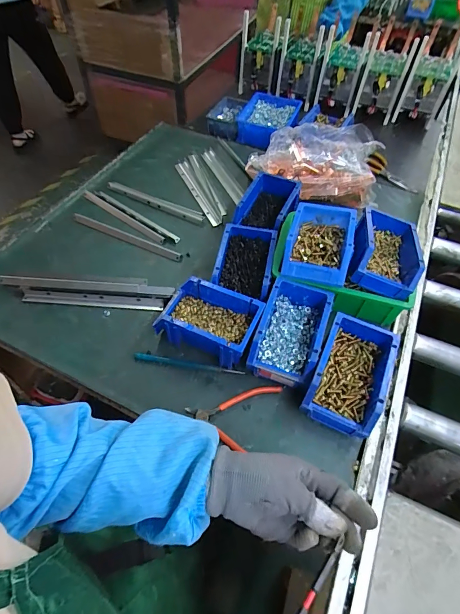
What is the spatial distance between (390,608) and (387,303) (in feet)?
1.341

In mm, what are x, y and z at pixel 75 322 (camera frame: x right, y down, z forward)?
(-279, 28, 616)

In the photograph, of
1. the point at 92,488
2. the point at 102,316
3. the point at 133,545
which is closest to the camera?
the point at 92,488

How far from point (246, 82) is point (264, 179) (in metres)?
0.584

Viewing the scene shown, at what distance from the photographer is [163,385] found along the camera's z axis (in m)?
0.546

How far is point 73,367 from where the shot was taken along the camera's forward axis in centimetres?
56.0

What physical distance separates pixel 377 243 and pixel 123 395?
52.1 cm

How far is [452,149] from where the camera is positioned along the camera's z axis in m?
1.003

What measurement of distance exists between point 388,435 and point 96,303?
54.5cm

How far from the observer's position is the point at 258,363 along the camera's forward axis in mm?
532

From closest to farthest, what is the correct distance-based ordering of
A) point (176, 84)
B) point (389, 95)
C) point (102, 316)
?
point (102, 316) < point (389, 95) < point (176, 84)

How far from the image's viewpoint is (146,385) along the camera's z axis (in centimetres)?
54.3

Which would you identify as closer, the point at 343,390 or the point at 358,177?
the point at 343,390

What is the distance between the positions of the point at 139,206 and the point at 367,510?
74.7 centimetres

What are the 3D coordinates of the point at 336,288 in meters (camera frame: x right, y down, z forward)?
(0.179, -0.031, 0.573)

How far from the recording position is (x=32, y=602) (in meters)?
0.183

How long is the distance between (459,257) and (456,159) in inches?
14.85

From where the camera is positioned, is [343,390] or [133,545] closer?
[133,545]

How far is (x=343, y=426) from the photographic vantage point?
1.602 feet

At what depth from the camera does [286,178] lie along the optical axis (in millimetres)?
768

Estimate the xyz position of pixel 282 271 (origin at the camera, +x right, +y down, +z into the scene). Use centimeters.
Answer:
(9.1, -6.1, 58.8)

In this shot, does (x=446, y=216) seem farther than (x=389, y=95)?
No

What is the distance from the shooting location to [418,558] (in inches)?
17.32
